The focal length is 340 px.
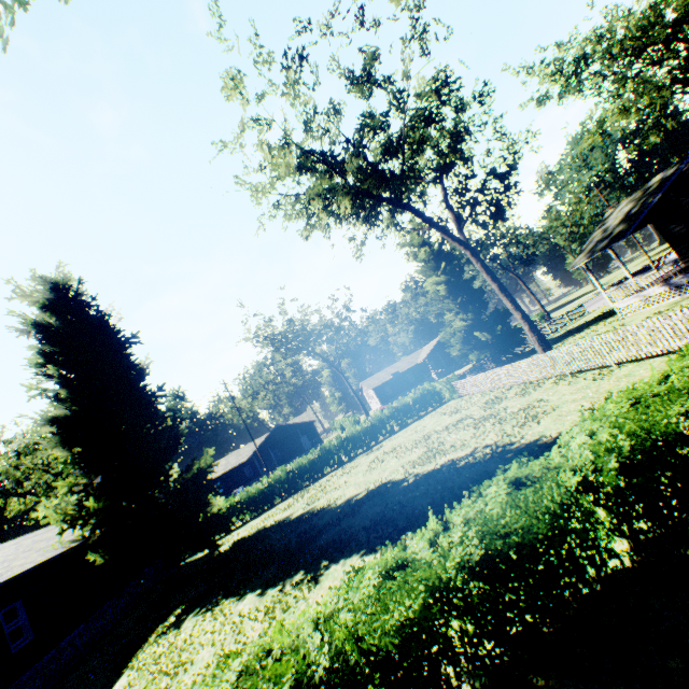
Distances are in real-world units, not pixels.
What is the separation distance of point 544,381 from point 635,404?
43.7ft

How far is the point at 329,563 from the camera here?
34.3 ft

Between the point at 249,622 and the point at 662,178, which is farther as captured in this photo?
the point at 662,178

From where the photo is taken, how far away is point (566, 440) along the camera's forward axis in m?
5.29

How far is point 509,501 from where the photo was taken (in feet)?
14.9

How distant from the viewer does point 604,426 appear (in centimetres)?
516

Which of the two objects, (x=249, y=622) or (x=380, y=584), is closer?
(x=380, y=584)

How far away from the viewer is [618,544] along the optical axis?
527cm

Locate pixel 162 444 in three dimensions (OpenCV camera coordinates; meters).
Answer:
(-10.28, 5.61, 19.41)

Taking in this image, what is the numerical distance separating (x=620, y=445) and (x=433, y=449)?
13.0 metres

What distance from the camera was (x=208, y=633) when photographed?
10391 mm

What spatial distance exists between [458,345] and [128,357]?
86.2ft

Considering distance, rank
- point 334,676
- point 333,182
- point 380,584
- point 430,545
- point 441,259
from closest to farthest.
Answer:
point 334,676
point 380,584
point 430,545
point 333,182
point 441,259

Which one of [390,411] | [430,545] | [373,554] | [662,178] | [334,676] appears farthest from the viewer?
[390,411]

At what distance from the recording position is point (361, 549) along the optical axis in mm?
10188

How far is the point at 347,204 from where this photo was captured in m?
18.7

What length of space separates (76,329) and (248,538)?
15897 mm

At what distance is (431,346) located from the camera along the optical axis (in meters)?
63.3

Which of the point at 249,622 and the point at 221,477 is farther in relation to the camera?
the point at 221,477

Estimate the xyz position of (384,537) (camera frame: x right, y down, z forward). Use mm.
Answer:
(1168, 5592, 9969)

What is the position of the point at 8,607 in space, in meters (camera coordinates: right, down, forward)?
(-13.24, 10.36, 13.56)

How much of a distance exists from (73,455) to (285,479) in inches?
560

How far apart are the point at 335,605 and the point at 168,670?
891 centimetres
